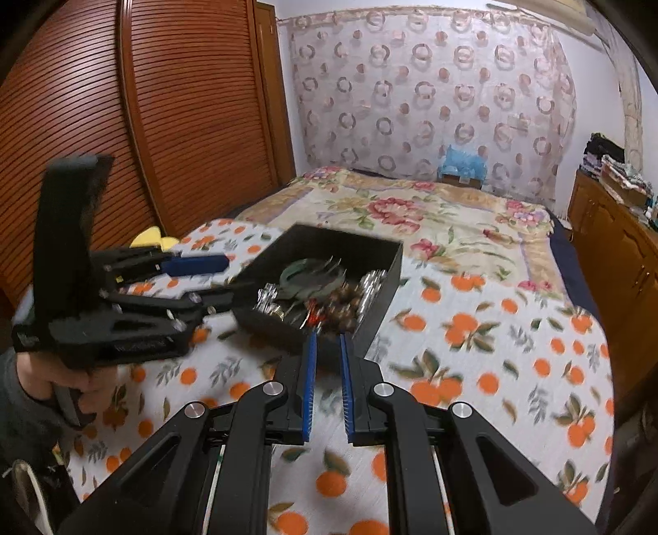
Prompt: What is the depth value of the surface at (x=336, y=219)?
A) 216.5 cm
B) 101.5 cm
C) 461.9 cm
Response: B

Prompt: How far away from the viewer does the surface at (x=475, y=395) sit?
A) 9.8 cm
B) 16.6 cm
Response: B

Prompt: I want to know how far the surface at (x=252, y=348) is from the camera.
A) 15.9 cm
B) 23.2 cm
Response: B

Prompt: How far into the scene is the surface at (x=342, y=280), counting from the camera?
A) 44.5 cm
B) 73.3 cm
C) 27.0 cm
Response: C

Prompt: How far back from the lens is the surface at (x=344, y=216)?
A) 48.2 cm
B) 103.2 cm
Response: B

